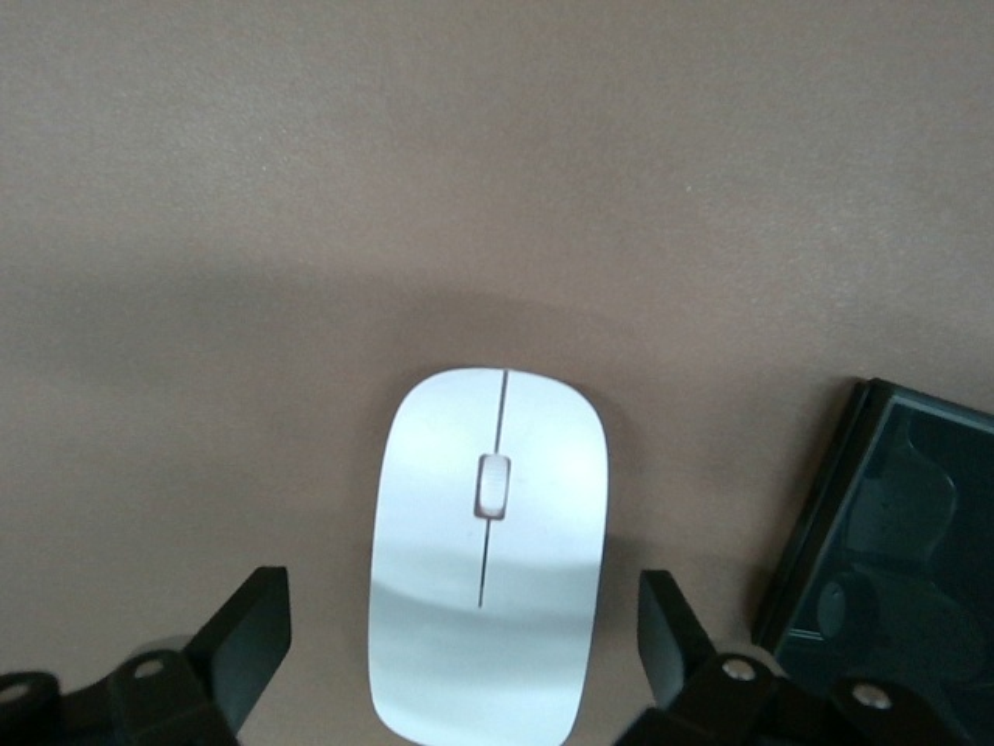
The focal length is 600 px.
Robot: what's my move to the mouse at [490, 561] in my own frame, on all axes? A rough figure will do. Right: 1 cm, up: 2 cm and back: 2 cm.
